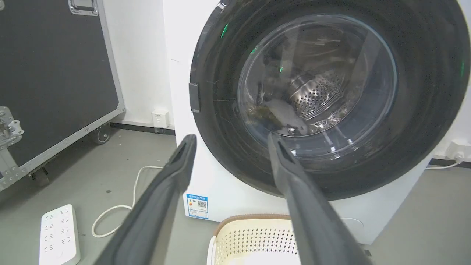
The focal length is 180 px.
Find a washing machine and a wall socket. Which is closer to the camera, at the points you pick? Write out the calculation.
Washing machine: at (337, 74), depth ≈ 36.9 cm
Wall socket: at (159, 113), depth ≈ 108.4 cm
Compare the depths: 36.9 < 108.4
Closer to the camera: washing machine
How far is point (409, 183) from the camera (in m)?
0.417
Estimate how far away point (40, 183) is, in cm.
72.9
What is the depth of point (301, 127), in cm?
43.3
